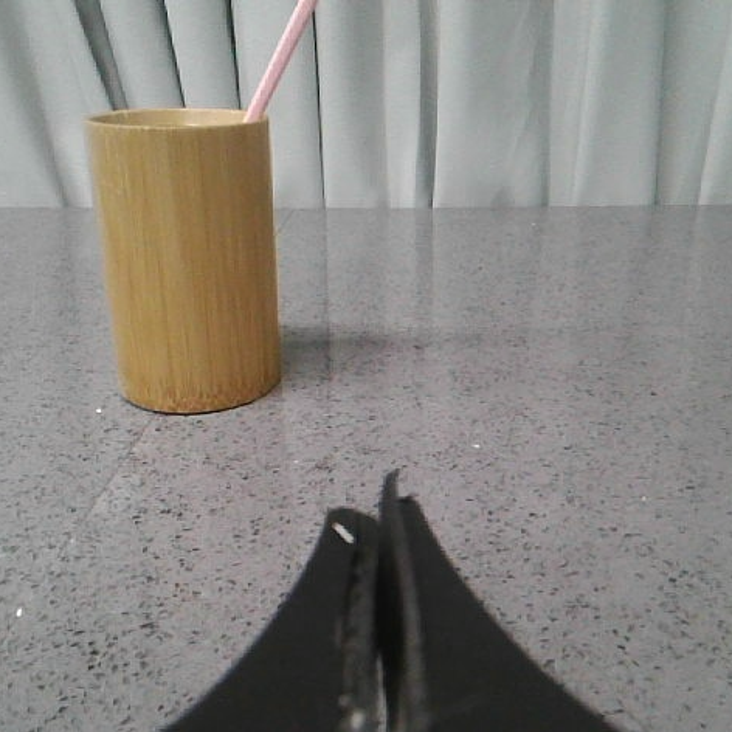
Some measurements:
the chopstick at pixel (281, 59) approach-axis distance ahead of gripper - 26.5 centimeters
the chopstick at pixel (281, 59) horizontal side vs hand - left
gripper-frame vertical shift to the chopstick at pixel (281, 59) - up by 7.4 centimeters
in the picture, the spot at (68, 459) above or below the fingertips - above
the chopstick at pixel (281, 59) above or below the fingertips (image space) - above
